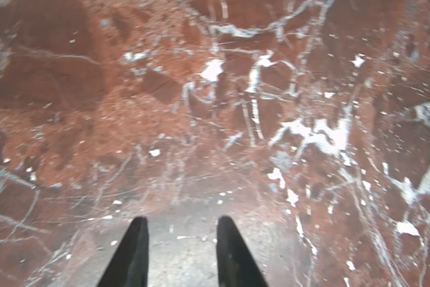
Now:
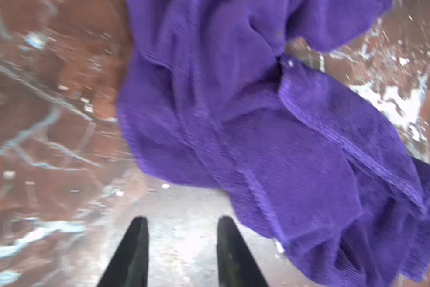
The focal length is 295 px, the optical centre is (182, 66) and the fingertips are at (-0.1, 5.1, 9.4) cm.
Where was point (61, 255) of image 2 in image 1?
out of view
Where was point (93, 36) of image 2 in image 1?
[34, 107]
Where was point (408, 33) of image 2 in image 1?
[330, 69]
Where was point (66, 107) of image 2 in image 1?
[10, 179]
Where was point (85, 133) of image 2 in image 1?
[31, 202]
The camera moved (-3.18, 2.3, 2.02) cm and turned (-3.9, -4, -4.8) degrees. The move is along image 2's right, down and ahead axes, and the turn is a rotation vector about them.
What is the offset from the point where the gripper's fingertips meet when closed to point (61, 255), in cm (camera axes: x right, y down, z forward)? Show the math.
Match in image 1: out of view, so can't triangulate
Depth: about 18.6 cm
Right of the camera: about -7.7 cm
Down from the camera: about 11.1 cm
From the fingertips = (right, down, depth) - fingertips = (-7.7, 11.1, 18.6) - (-0.1, 5.1, 9.4) = (-7.6, 6.0, 9.2) cm
Is that point where the fingertips would close? no
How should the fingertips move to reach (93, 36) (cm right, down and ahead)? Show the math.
Match in image 1: (34, 107)
Lens distortion: small, but non-square pixels can throw off triangulation
Depth: about 19.7 cm
Right of the camera = (x - centre x) * depth / focal length = (93 - 182) * 19.7 / 295 = -5.9 cm
Down from the camera = (y - centre y) * depth / focal length = (36 - 66) * 19.7 / 295 = -2.0 cm
From the fingertips = (right, down, depth) - fingertips = (-5.9, -2.0, 19.7) - (-0.1, 5.1, 9.4) = (-5.8, -7.1, 10.3) cm
Is that point where the fingertips would close? no
